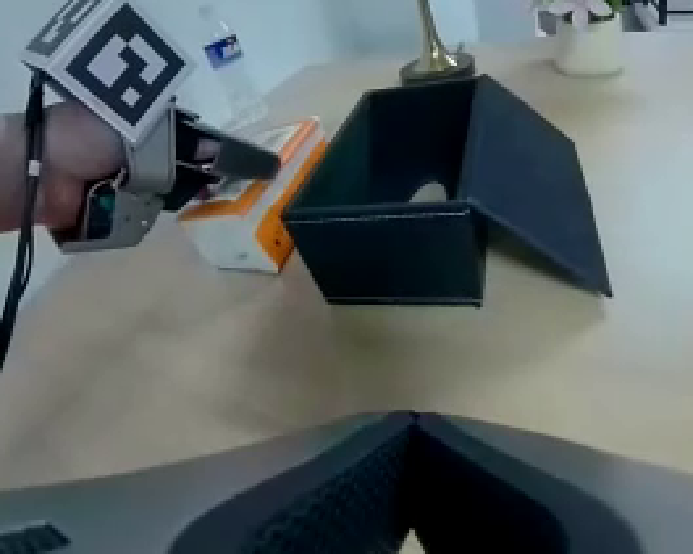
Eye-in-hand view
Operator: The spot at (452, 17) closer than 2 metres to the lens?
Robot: yes
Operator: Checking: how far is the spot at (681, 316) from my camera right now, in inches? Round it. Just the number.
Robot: 8
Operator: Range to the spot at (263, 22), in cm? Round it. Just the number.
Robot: 81
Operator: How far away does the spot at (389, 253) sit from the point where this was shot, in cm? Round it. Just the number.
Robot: 25
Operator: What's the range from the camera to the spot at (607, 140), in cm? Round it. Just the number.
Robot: 34
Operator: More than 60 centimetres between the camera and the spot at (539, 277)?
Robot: no
